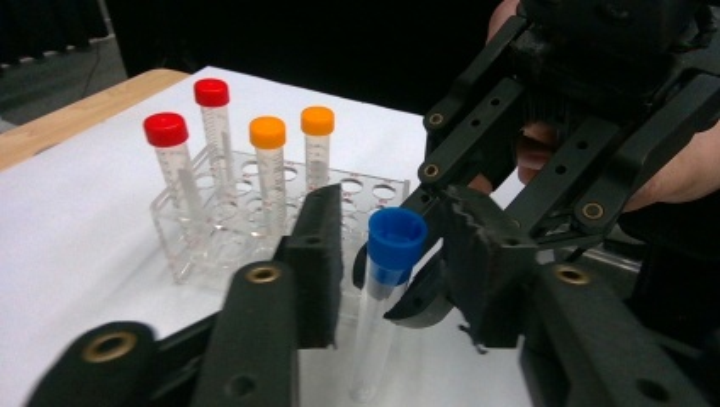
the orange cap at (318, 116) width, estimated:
2.0 centimeters
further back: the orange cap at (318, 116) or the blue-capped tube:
the orange cap
